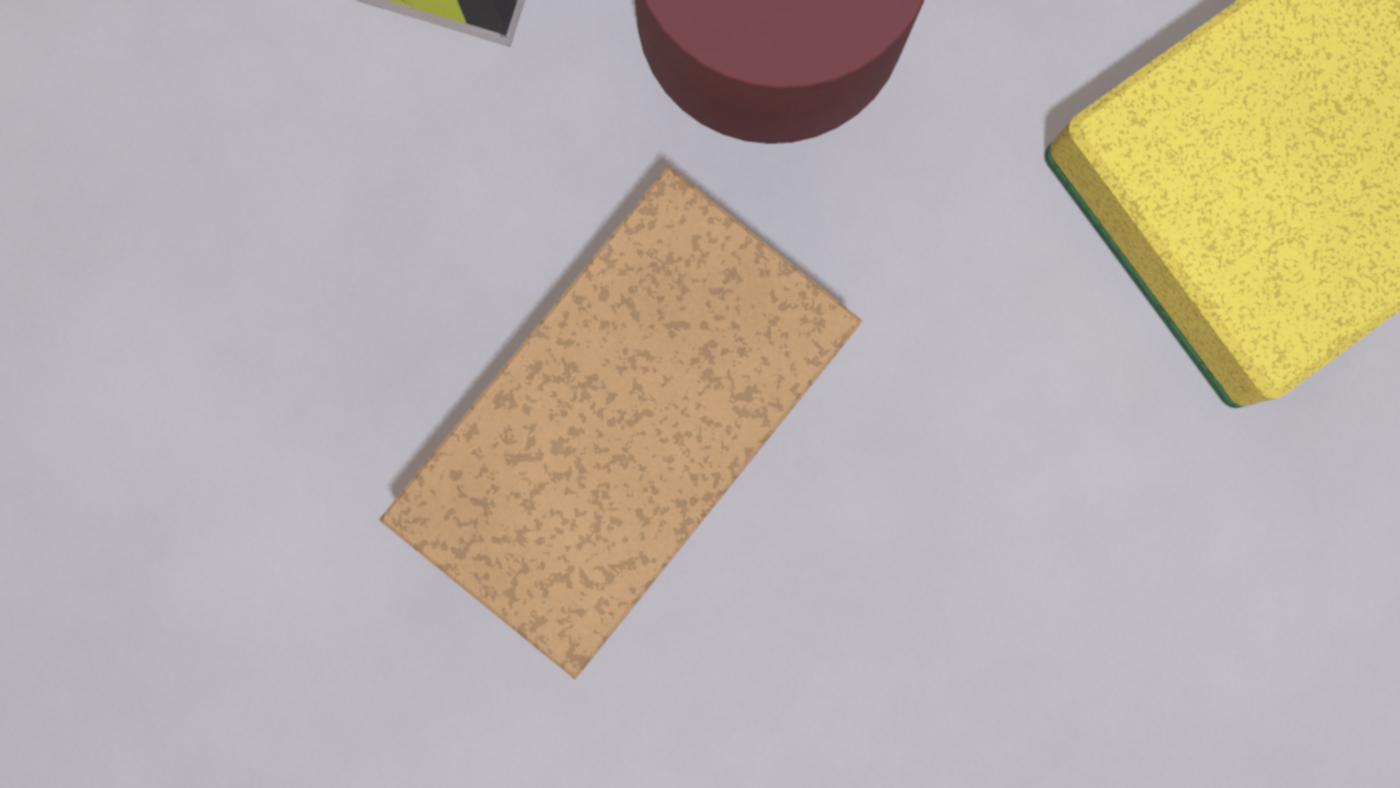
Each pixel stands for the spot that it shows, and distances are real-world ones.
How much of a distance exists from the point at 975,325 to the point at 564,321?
96 millimetres

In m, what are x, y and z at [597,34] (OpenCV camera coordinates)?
(-0.023, -0.081, 0.426)

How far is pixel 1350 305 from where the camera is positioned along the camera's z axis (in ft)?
1.28

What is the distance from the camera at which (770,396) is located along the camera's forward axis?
38.3 centimetres

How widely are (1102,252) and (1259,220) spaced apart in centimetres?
4.0

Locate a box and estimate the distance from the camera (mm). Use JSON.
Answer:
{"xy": [620, 422], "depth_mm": 382}

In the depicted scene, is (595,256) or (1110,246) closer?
(595,256)

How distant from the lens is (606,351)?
15.10 inches

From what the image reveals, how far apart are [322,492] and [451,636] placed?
0.140ft

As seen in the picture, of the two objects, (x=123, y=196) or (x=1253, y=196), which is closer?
(x=1253, y=196)

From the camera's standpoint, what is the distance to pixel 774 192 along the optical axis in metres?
0.42

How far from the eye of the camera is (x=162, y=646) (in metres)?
0.41

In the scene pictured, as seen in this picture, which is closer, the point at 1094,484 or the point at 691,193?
the point at 691,193

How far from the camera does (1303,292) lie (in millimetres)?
391

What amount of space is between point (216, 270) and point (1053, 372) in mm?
187

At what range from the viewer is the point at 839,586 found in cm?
41.6

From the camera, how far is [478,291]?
421 mm

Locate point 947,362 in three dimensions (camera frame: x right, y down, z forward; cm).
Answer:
(5.5, -0.7, 42.0)
